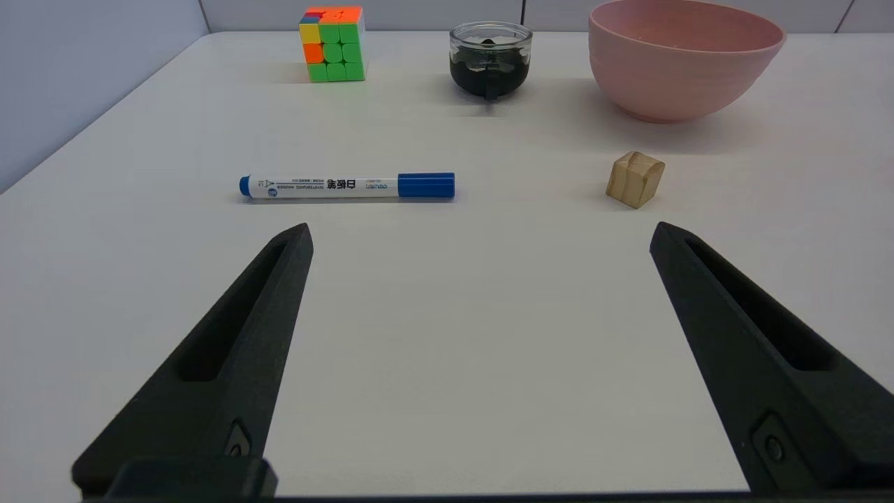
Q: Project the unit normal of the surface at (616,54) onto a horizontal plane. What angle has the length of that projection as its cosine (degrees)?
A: 19 degrees
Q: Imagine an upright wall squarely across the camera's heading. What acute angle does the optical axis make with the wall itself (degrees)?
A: 48 degrees
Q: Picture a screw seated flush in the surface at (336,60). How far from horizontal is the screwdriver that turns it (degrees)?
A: 3 degrees
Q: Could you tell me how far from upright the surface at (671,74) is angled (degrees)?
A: 17 degrees
